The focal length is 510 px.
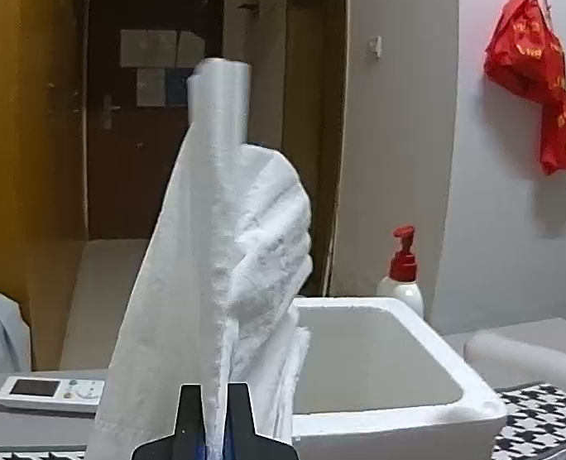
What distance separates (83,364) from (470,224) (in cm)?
160.6

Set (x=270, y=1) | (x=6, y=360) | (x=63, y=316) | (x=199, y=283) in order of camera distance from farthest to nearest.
(x=270, y=1) → (x=63, y=316) → (x=6, y=360) → (x=199, y=283)

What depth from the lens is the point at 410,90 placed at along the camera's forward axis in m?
1.732

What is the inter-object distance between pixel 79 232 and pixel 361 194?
75.63 inches

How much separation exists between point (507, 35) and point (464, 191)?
0.523 meters

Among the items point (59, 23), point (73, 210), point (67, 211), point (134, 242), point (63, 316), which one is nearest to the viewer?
point (59, 23)

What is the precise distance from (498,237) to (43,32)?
5.677 feet

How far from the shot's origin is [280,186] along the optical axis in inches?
6.28

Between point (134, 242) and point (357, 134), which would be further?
point (134, 242)

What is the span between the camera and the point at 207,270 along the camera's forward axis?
0.107m

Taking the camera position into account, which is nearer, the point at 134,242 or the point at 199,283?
the point at 199,283

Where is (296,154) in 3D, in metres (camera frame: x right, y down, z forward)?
(0.086, -0.448, 3.009)

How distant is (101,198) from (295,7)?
2.071 m

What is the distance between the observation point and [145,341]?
126 mm

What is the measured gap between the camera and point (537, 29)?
1.402 metres

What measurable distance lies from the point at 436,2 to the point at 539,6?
0.358m

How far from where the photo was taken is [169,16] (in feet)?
11.814

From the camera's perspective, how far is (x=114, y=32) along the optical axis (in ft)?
11.496

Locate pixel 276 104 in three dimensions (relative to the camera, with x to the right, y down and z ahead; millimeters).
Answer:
(-27, -776, 3101)

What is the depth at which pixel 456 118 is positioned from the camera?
4.924ft

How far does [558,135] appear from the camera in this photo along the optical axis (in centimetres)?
154.0

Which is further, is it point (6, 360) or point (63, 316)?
point (63, 316)

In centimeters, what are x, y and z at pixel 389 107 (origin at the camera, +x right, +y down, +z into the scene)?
(41.2, -46.4, 188.2)
